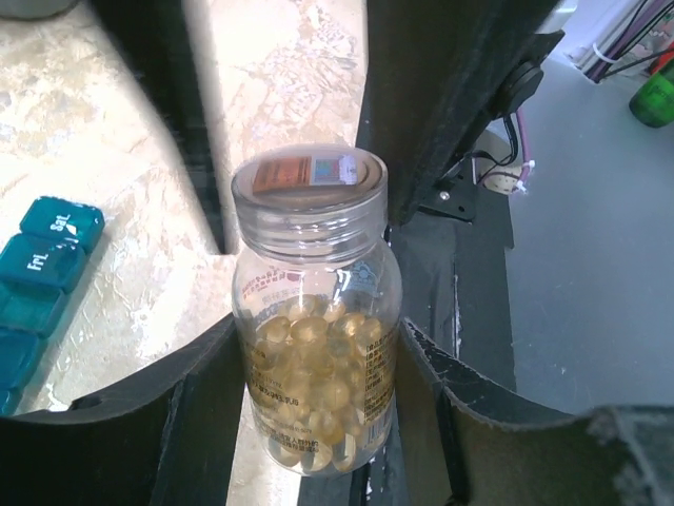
Can you tell how far the teal containers at <37, 274> is from the camera?

0.233 meters

Can you tell how far the surface at <175, 390> is from the camera?

0.081 meters

Can you tell how far the surface at <567, 250> is from the camera?

0.402 meters

Can you tell how far the surface at <320, 426> is from the camera?

0.119 meters

Can you tell how far the surface at <73, 112> is from the camera?

0.320 meters

Can you tell how far the surface at <512, 357> is from the camera?

0.322 meters

